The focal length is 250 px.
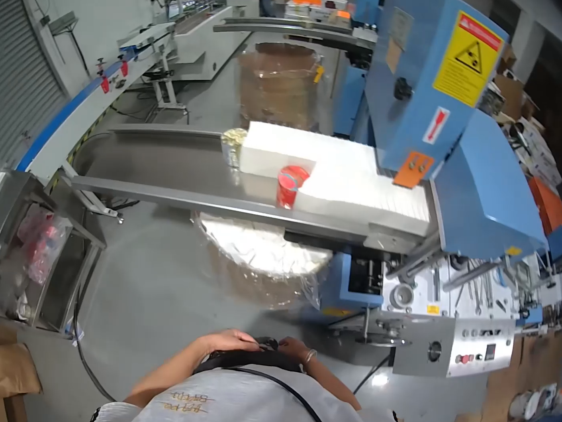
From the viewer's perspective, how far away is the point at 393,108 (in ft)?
1.604

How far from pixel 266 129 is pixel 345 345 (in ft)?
4.028

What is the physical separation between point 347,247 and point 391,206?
209 mm

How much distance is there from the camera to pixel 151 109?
2162mm

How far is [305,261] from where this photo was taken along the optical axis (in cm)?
86.6

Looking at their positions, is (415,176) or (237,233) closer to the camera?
(415,176)

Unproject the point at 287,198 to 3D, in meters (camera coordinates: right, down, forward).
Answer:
(0.018, -0.034, 0.660)

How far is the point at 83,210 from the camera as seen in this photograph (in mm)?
1365

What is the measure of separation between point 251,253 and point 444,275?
2.447ft

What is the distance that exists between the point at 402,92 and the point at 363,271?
87.3 cm

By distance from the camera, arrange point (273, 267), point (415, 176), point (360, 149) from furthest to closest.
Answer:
point (273, 267) > point (360, 149) > point (415, 176)

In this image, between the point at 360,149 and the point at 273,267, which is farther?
the point at 273,267

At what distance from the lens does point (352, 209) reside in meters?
0.596

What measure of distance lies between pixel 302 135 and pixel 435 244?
47.1cm

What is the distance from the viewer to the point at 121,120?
7.280 ft

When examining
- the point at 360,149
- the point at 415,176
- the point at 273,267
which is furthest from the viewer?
the point at 273,267

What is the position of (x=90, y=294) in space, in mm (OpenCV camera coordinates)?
(-1284, 553, 1221)

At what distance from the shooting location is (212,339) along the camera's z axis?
0.456 meters

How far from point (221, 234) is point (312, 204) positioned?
1.370ft

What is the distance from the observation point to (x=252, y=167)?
720 millimetres

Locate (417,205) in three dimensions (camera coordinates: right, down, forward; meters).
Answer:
(0.373, -0.021, 0.596)

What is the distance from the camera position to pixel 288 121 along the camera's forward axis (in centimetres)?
177.2
